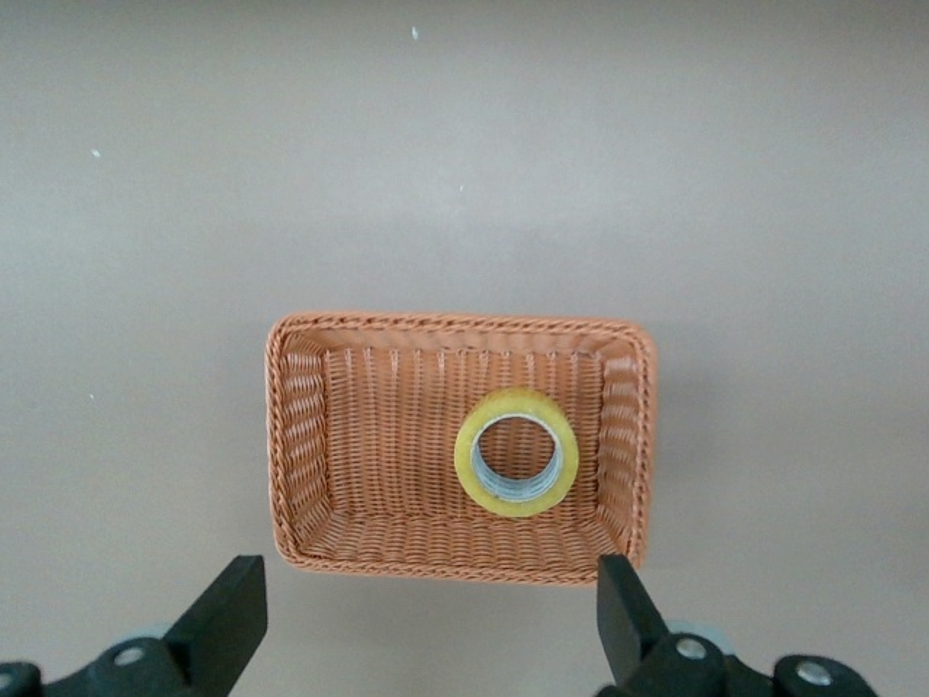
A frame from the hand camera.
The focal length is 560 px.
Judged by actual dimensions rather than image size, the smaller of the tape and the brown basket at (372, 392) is the tape.
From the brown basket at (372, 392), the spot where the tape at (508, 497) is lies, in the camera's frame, 132 millimetres to the right, 93 millimetres down and 40 millimetres back.
